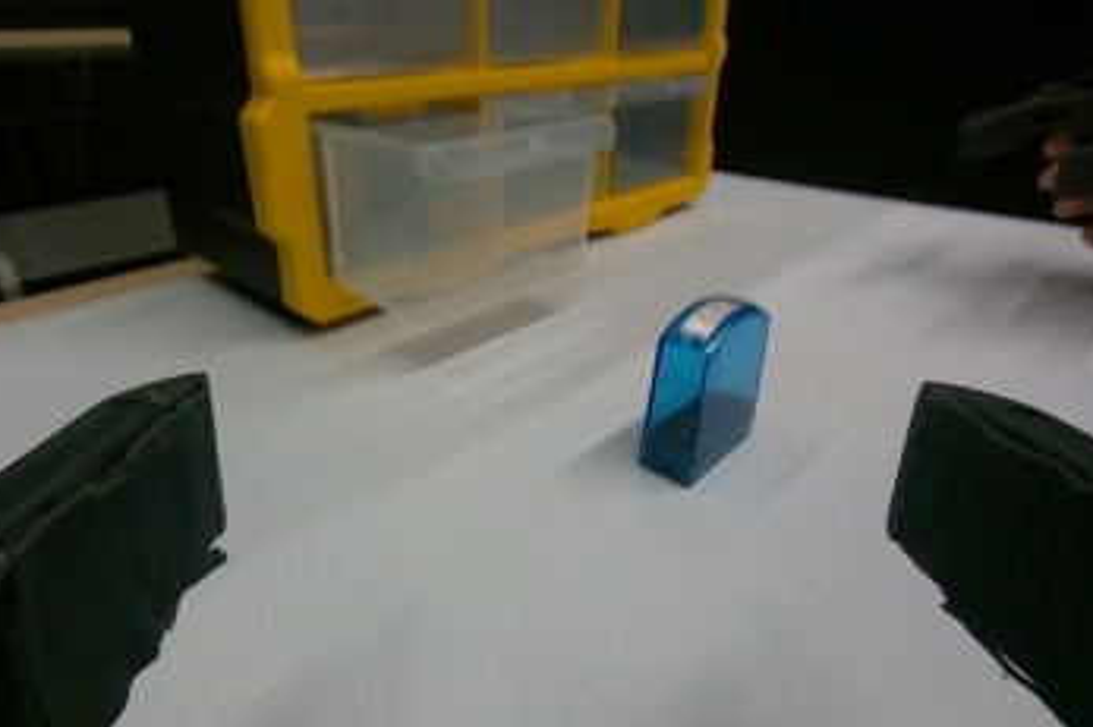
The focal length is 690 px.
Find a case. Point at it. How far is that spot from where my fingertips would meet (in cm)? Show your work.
Where the fingertips would meet: pixel (549, 423), depth ≈ 11.4 cm
Case: pixel (707, 385), depth ≈ 22.5 cm
Ahead = object depth - fingertip depth = 22.5 - 11.4 = 11.1 cm
Right of the fingertips ≈ 6.1 cm
Down from the fingertips ≈ -0.5 cm
Total distance = √(ahead² + right² + down²) = √(11.1² + 6.1² + (-0.5)²) = 12.7 cm
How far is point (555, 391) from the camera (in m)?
0.306
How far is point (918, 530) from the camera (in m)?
0.086
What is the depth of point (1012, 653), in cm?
7.4
